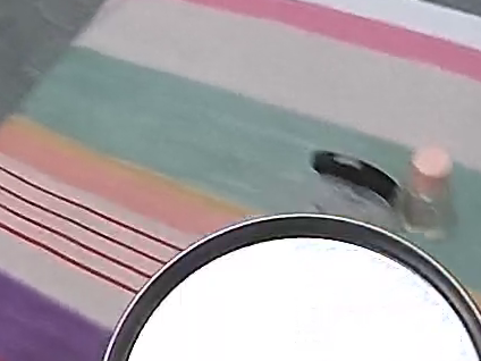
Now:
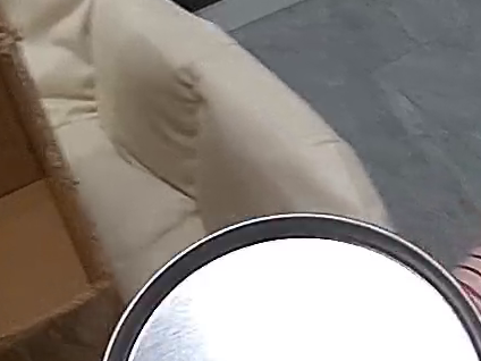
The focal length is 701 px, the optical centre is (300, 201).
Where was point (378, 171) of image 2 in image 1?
hidden
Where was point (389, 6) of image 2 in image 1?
[33, 1]
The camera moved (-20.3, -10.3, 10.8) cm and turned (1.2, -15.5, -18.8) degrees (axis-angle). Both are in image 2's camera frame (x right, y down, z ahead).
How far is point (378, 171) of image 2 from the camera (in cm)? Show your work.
In image 1: hidden, so can't triangulate
Depth by eye ≈ 107.0 cm
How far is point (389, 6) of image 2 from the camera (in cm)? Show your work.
In image 1: (33, 1)
Lens distortion: too large to triangulate
Depth by eye ≈ 134.3 cm
